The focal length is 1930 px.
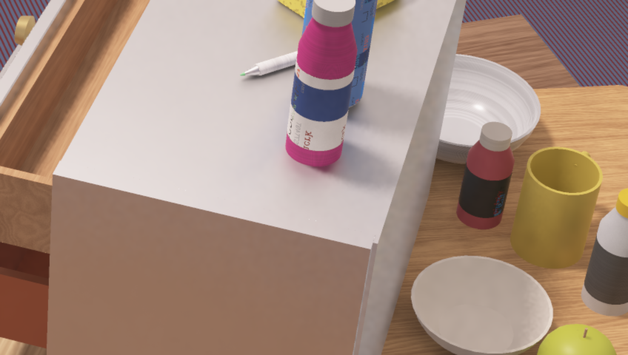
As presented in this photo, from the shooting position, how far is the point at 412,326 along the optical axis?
179.2 centimetres

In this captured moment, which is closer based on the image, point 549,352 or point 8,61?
point 549,352

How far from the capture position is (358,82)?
148.8cm

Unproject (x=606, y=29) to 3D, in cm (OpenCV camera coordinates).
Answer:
(59.0, -30.0, 390.6)

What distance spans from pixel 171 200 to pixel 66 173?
0.080 metres

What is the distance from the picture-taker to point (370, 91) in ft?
5.001

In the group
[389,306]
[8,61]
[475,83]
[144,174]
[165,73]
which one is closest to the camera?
[144,174]

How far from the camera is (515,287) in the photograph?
181.5cm

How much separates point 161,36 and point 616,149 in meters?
0.665

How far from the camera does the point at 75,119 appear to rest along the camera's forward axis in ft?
5.300

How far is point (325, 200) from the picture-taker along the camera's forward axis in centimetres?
141.3

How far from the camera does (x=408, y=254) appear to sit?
71.87 inches

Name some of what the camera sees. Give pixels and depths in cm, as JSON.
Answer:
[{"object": "mug", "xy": [555, 207], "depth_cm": 183.1}]

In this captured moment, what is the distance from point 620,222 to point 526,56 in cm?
42.5

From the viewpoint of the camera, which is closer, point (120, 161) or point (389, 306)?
point (120, 161)

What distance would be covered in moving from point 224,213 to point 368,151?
0.137 meters

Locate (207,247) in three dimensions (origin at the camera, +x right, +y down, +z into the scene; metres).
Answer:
(-0.077, 0.051, 1.410)

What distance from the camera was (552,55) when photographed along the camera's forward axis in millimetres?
2168
